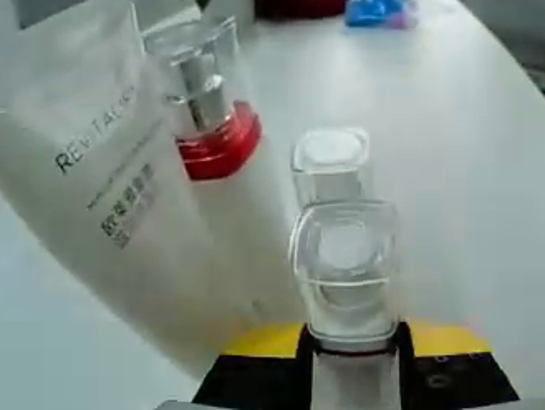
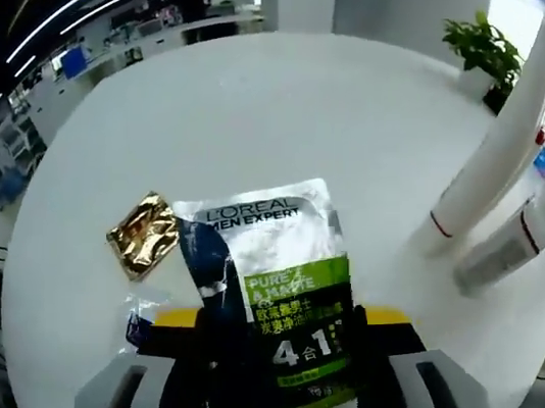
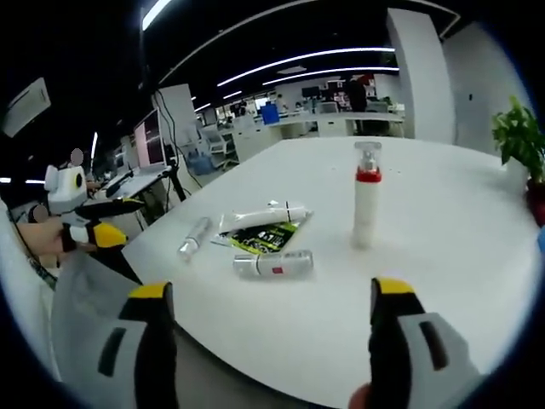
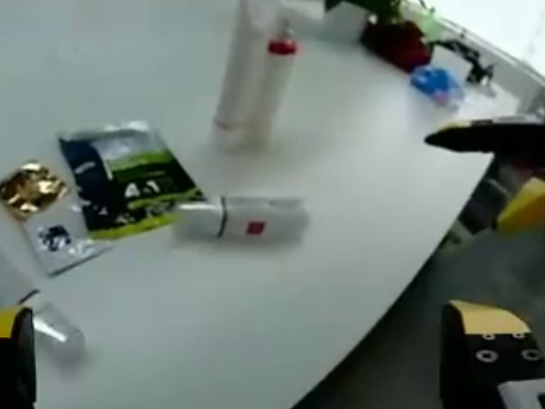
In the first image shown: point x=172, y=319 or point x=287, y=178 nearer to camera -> point x=172, y=319
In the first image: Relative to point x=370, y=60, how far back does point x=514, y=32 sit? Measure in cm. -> ~55.3 cm
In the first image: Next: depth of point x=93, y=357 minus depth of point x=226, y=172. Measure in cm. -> ~8.7 cm
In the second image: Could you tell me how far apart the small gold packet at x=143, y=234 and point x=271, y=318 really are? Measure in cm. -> ~11.9 cm
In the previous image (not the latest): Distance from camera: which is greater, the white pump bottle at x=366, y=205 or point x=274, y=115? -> point x=274, y=115
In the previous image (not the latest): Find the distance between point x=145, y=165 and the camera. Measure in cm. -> ~67.7 cm
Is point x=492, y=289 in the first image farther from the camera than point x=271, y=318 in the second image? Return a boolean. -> true
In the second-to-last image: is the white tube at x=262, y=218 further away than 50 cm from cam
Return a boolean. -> false
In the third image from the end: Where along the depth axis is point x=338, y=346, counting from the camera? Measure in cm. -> ~10.5 cm
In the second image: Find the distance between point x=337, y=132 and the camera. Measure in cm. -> ~22.7 cm
